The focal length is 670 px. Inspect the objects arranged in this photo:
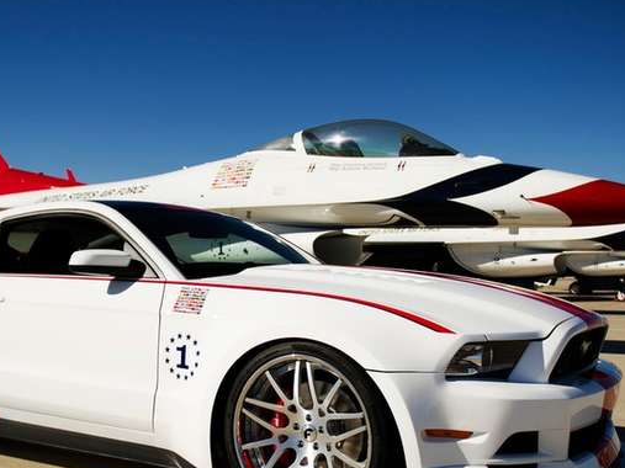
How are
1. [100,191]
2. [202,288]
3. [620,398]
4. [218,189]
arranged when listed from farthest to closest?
[100,191] → [218,189] → [620,398] → [202,288]

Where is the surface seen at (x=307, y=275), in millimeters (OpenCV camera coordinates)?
(-25, 193, 3089)

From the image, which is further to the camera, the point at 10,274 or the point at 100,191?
the point at 100,191

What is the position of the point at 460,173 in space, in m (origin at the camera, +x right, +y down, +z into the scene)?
(2.04, -0.84, 9.43)

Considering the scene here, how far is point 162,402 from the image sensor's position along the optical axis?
9.38ft

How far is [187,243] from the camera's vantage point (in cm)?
341

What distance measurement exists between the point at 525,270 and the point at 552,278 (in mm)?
9117

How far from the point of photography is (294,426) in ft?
8.57

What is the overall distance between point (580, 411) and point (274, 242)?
1.95 m

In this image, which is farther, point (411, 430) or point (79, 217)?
point (79, 217)

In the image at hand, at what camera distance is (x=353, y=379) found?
2477 mm

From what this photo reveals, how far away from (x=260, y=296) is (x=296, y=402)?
46 cm

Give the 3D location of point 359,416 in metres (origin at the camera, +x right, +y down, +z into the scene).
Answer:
(0.17, 0.69, 2.48)

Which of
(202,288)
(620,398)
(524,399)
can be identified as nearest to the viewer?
(524,399)

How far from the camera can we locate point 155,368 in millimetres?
2904

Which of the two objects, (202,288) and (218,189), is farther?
(218,189)

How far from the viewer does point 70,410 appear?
3102mm

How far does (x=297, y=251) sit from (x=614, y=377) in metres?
1.77

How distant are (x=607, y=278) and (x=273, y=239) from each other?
2685cm

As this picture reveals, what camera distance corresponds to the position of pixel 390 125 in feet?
33.0

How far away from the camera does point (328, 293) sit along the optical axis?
8.83 ft

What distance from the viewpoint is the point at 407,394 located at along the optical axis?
2.38m

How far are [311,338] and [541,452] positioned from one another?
92cm
